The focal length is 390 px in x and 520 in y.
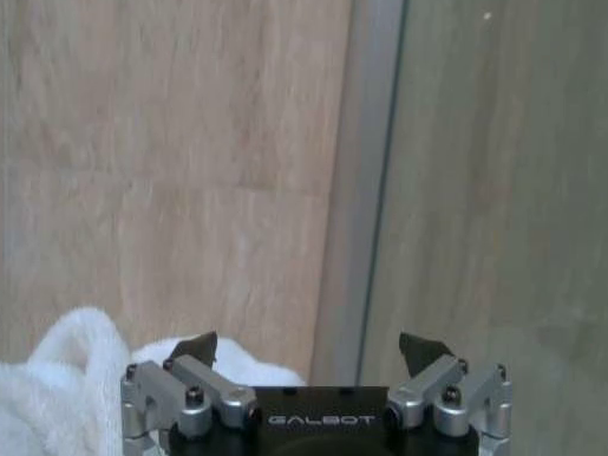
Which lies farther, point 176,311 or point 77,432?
point 176,311

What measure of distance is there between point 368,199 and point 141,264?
0.191 m

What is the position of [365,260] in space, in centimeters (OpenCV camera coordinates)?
(5.3, 2.1, 33.5)

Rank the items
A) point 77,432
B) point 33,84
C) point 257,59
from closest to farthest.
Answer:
point 77,432, point 33,84, point 257,59

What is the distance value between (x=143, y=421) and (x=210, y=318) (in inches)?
7.26

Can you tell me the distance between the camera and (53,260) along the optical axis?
280 mm

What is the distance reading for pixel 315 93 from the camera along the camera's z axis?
33.5cm

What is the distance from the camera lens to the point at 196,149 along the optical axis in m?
0.306

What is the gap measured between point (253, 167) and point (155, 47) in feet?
0.336

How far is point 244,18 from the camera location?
303mm

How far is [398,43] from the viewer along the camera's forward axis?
1.020ft

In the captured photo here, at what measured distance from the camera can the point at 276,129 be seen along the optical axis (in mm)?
327

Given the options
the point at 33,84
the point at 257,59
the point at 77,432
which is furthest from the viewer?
the point at 257,59

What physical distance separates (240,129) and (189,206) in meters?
0.063

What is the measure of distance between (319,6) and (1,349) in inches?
12.55

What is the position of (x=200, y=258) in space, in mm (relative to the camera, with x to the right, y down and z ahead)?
(-87, 19, 320)

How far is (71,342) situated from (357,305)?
219 mm

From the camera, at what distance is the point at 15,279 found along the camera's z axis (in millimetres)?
272

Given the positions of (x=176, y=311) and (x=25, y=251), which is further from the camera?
(x=176, y=311)

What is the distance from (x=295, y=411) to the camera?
13.6cm

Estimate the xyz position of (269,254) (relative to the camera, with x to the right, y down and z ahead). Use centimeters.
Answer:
(-3.0, 1.8, 34.3)

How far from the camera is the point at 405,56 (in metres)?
0.315

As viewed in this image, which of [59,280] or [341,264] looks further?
[341,264]
